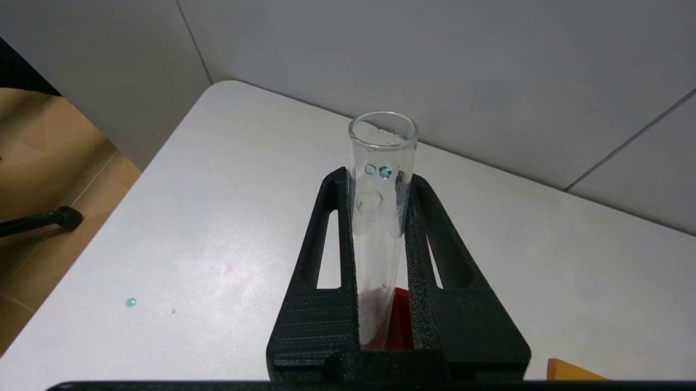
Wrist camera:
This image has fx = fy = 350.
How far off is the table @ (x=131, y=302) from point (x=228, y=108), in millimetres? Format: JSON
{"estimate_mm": 210}
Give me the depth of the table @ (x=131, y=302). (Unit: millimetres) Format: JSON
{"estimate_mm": 287}
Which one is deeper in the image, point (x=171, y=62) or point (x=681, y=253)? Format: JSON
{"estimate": "point (x=171, y=62)"}
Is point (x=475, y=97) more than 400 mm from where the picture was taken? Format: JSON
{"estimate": false}
